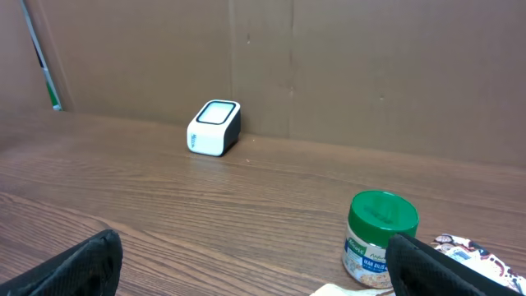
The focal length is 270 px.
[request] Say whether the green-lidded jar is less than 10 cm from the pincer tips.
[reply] No
